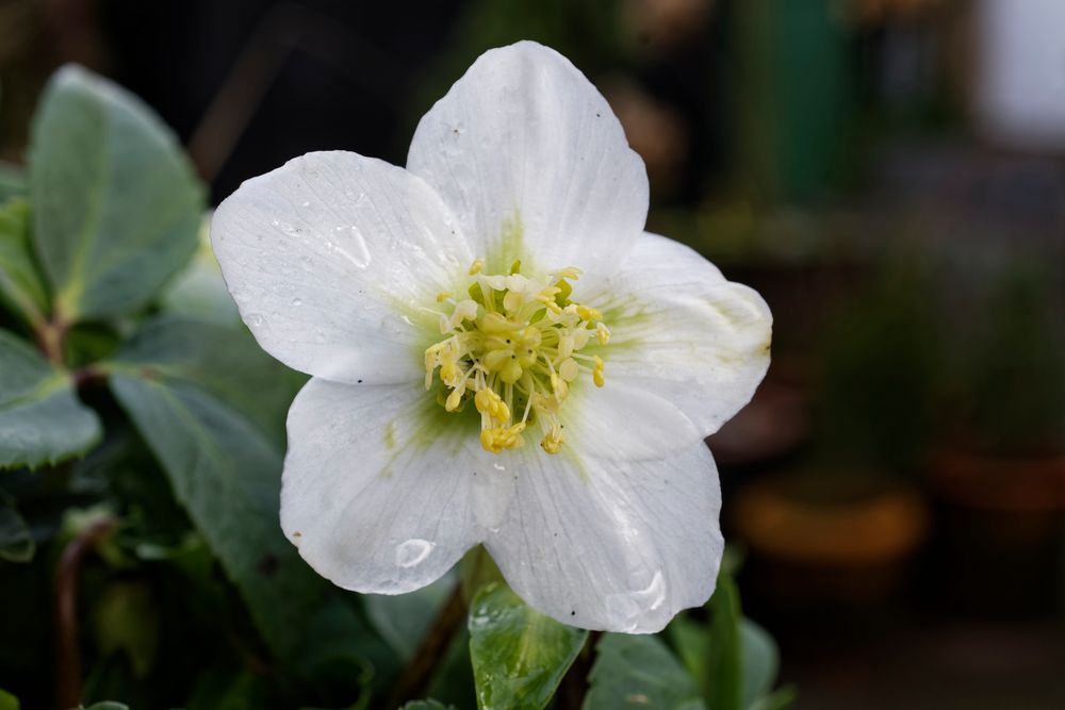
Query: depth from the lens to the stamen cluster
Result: 10.2 in
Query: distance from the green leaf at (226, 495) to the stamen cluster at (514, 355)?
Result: 1.9 in
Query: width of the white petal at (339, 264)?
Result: 1.3 in
